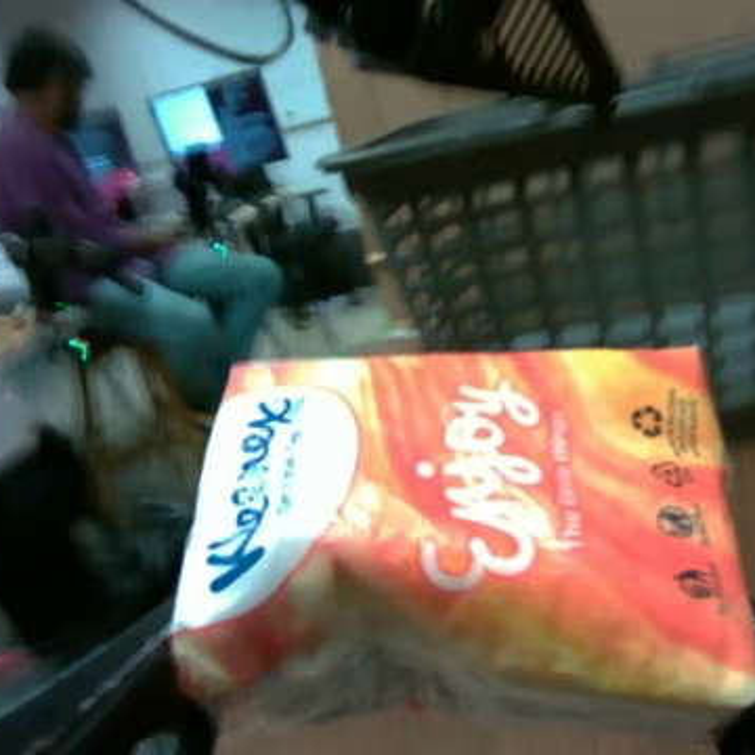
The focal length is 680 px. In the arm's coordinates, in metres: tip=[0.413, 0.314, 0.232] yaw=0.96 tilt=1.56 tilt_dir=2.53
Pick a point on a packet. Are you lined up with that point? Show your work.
Packet: at (460, 556)
Spot straight below the gripper: (464, 624)
Error right in the picture ~ 0.003 m
Error up in the picture ~ -0.008 m, ignoring height (the point only appears above the landing spot because of the viewpoint)
Picture right, in the arm's axes = (cos(yaw), sin(yaw)) = (cos(0.96), sin(0.96)) = (0.574, 0.819)
Picture up, in the arm's axes = (-sin(yaw), cos(yaw)) = (-0.819, 0.574)
Move = error right * picture right + error up * picture up = 0.003 * (0.574, 0.819) + (-0.008) * (-0.819, 0.574) = (0.008, -0.002) m
Goal = tip + move = (0.413, 0.314) + (0.008, -0.002) = (0.421, 0.312) m
Distance to move = sqrt(0.008**2 + (-0.002)**2) = 0.008 m
Lined up (within 0.02 m)? 0.008 < 0.02, so yes
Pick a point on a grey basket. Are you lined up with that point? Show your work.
Grey basket: at (703, 219)
Spot straight below the gripper: (464, 624)
Error right in the picture ~ 0.146 m
Error up in the picture ~ 0.371 m
Picture right, in the arm's axes = (cos(yaw), sin(yaw)) = (cos(0.96), sin(0.96)) = (0.574, 0.819)
Picture up, in the arm's axes = (-sin(yaw), cos(yaw)) = (-0.819, 0.574)
Move = error right * picture right + error up * picture up = 0.146 * (0.574, 0.819) + 0.371 * (-0.819, 0.574) = (-0.220, 0.333) m
Goal = tip + move = (0.413, 0.314) + (-0.220, 0.333) = (0.193, 0.647) m
Distance to move = sqrt((-0.220)**2 + 0.333**2) = 0.399 m
Lined up (within 0.02 m)? 0.399 >= 0.02, so no
